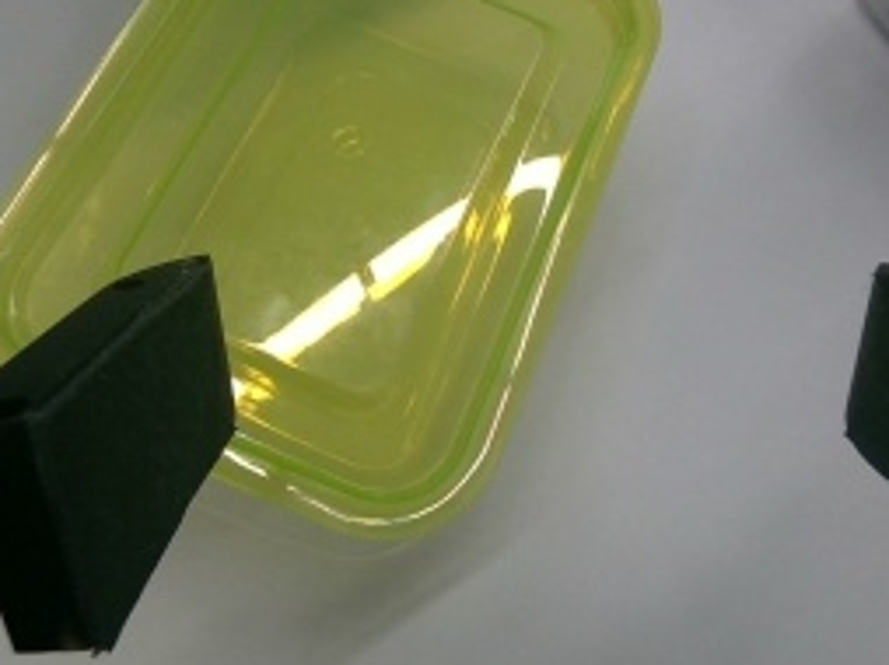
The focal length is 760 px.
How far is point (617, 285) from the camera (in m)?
0.21
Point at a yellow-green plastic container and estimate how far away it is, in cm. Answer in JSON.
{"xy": [327, 197], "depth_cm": 20.6}
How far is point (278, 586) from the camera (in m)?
0.18
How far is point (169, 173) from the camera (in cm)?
16.6
